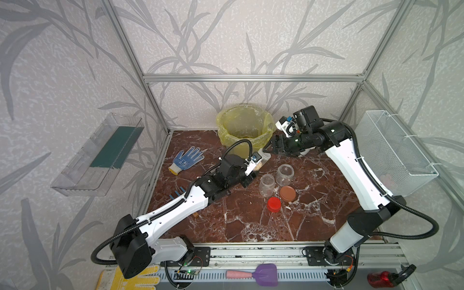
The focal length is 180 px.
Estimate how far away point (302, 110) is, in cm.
54.1
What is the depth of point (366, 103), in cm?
98.5
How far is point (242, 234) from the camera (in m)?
0.813
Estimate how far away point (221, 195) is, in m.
0.564
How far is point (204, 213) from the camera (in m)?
0.874
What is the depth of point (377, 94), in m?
0.883
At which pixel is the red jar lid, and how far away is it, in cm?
(274, 204), 88.6 cm
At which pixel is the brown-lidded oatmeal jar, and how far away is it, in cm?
(284, 175), 88.8 cm
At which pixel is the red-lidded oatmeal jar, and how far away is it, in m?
(266, 183), 0.843 m
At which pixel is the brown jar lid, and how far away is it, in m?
(287, 194), 0.921 m
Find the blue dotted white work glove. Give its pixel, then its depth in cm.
(182, 162), 105.9 cm
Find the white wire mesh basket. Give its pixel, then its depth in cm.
(401, 162), 62.4 cm
